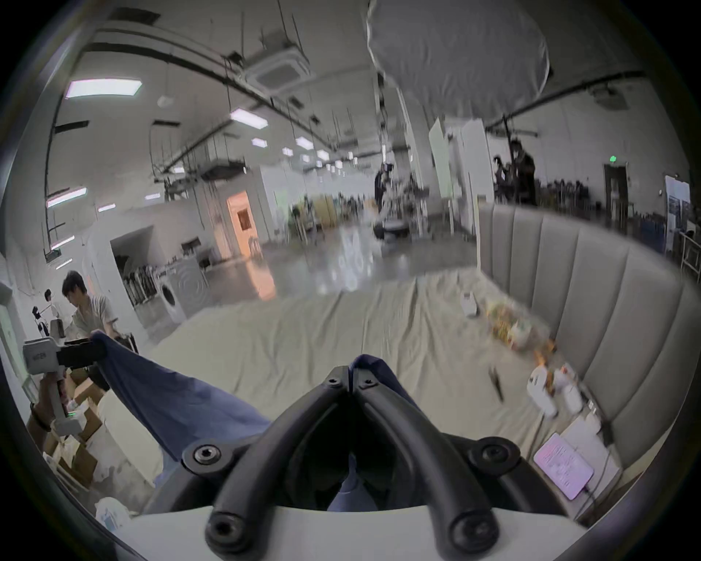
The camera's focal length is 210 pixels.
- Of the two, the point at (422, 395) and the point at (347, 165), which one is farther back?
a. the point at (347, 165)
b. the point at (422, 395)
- a
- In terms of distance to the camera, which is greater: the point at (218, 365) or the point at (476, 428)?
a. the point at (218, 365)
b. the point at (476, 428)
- a
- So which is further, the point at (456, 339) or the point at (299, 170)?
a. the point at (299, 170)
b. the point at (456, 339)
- a
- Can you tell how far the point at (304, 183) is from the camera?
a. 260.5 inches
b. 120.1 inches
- a
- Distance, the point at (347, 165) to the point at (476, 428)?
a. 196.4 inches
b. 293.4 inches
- b
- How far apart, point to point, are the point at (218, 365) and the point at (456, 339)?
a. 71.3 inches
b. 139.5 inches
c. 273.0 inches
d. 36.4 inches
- d
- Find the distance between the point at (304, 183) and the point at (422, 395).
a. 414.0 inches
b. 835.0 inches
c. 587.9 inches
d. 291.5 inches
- d
